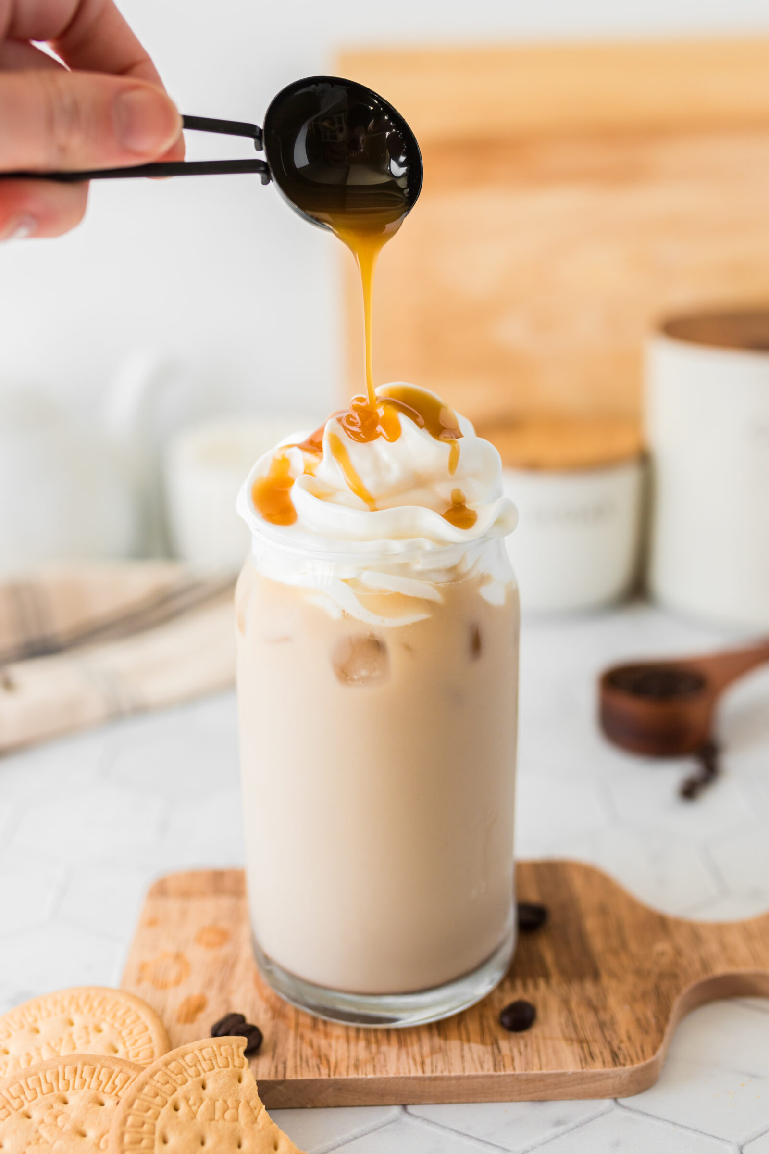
Length of the whipped cream swirl at (383, 483) (longest side)? Answer in cm. It comes to about 7.2 cm.
What's the depth to the canister lid at (564, 441)? Answer in cm. Maybe 77.4 cm.
How long would the creamy coffee drink at (379, 712) be if I held it up to a ruler? Answer in cm. Looks like 17.8 cm.
So how far away from us is the white ceramic canister at (572, 509) in this picture? Answer in cm. Looks like 75.5 cm.
how wide is the creamy coffee drink at (379, 712), more than 20 cm? True or false? false
